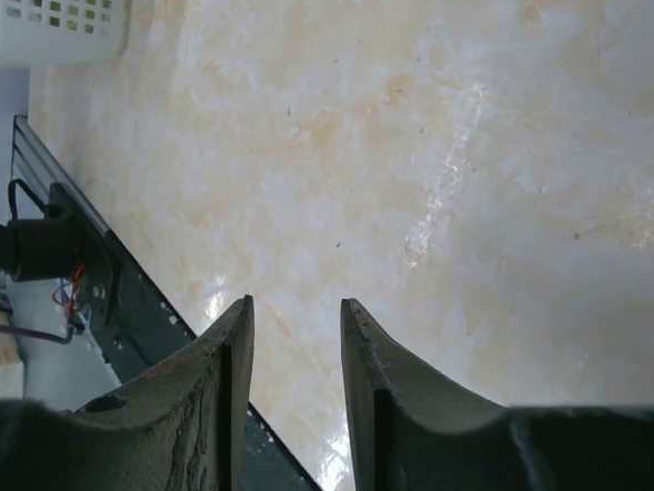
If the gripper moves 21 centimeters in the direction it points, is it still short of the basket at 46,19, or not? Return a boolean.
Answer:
true
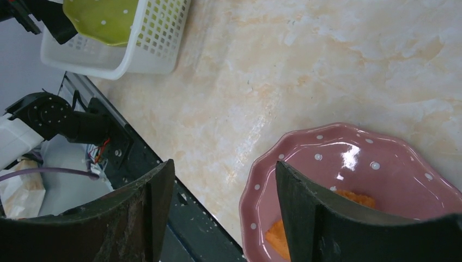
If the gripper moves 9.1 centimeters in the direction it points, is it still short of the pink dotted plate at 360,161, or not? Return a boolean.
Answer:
false
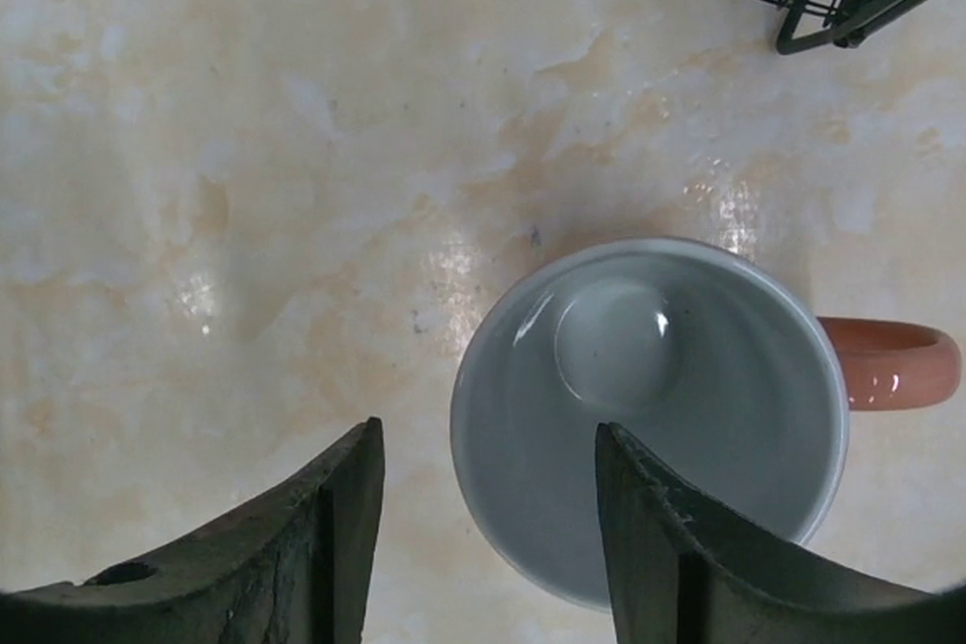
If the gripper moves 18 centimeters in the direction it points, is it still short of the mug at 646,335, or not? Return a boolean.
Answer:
false
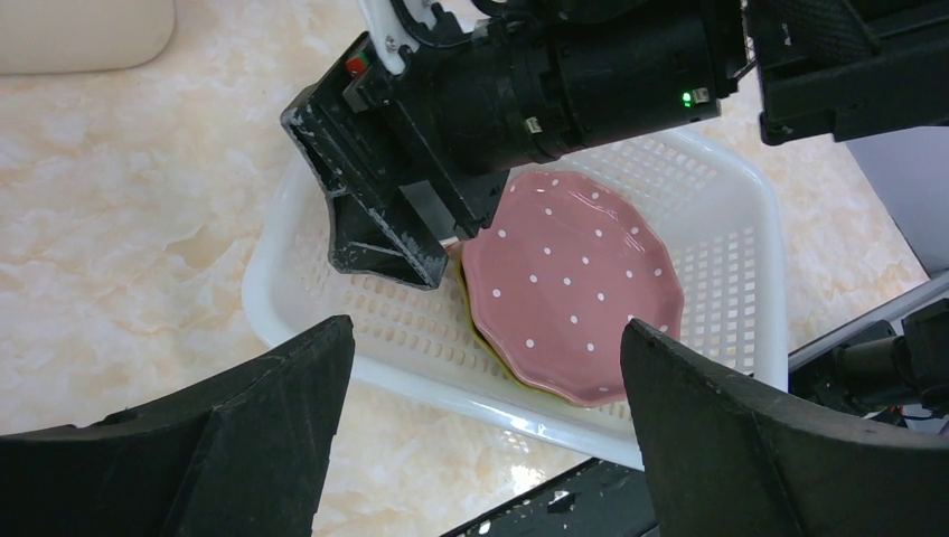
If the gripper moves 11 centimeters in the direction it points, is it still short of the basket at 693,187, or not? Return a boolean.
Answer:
true
